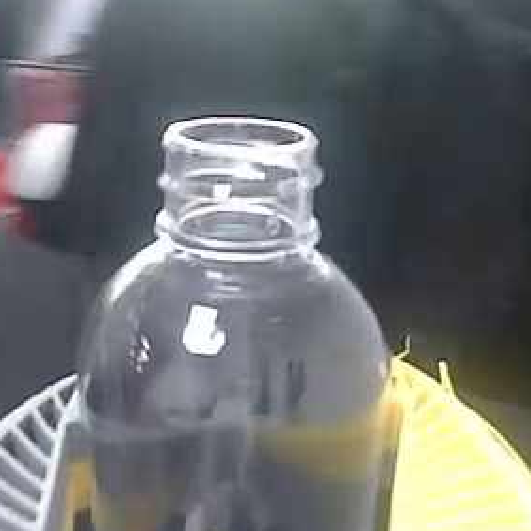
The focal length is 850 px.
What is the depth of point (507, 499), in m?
0.10
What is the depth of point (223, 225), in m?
0.11
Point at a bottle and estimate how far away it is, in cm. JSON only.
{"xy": [236, 360], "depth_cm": 10.2}
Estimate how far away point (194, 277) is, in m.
0.11
